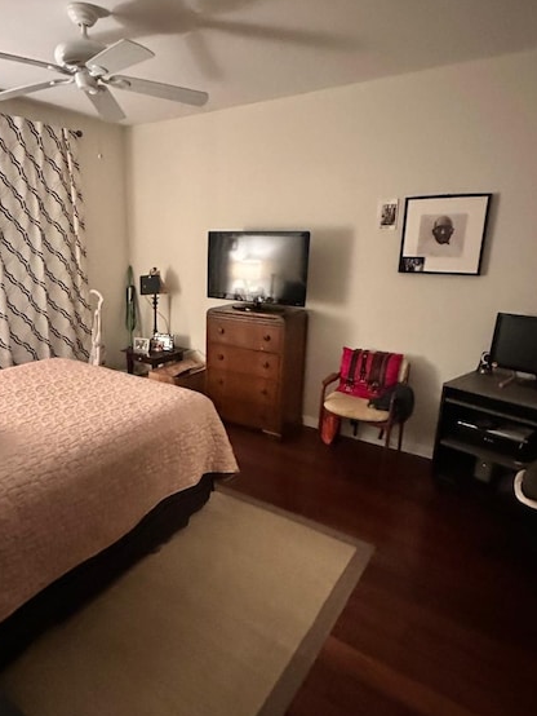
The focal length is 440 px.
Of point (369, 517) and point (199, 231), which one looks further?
point (199, 231)

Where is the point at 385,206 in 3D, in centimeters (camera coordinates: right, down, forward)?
(77, -104, 315)

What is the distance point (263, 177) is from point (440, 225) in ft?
4.49

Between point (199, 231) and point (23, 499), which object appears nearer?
point (23, 499)

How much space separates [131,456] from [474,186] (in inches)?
101

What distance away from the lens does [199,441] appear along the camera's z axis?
2.26 metres

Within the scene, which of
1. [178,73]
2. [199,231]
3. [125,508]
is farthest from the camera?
[199,231]

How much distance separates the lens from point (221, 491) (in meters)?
2.71

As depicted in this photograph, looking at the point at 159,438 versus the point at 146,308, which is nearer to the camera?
the point at 159,438

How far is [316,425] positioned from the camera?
3.73m

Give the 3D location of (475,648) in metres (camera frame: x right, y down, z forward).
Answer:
(0.78, 1.12, 1.84)

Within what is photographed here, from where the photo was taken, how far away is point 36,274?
339 centimetres

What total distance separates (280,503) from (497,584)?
109 cm

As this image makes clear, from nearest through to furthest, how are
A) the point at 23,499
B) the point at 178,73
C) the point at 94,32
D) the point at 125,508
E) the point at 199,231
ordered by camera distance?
1. the point at 23,499
2. the point at 125,508
3. the point at 94,32
4. the point at 178,73
5. the point at 199,231

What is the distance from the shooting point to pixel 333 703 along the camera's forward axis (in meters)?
1.56

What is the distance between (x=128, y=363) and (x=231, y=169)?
1983mm

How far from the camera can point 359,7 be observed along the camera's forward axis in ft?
6.70

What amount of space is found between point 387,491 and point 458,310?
126 cm

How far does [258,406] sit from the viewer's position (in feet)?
11.5

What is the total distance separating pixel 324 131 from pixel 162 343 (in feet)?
7.23

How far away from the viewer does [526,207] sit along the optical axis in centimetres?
279

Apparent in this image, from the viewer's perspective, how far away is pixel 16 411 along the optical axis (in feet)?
6.71

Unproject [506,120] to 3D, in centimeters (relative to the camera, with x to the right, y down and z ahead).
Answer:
(135, -137, 274)
